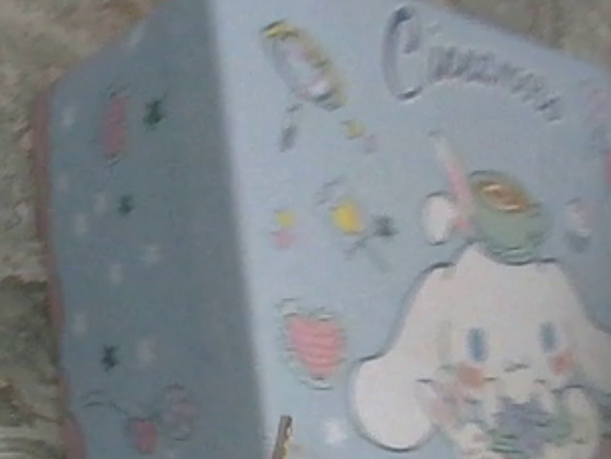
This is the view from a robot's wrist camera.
From the camera's viewpoint, the closer of the spot at pixel (7, 141) and the spot at pixel (315, 143) is the spot at pixel (315, 143).
The camera sees the spot at pixel (45, 191) at a depth of 193 mm.
For the spot at pixel (451, 80) versus the spot at pixel (230, 263), closer to the camera is the spot at pixel (230, 263).
Between the spot at pixel (333, 187) and the spot at pixel (13, 110), the lens is nearest to the spot at pixel (333, 187).
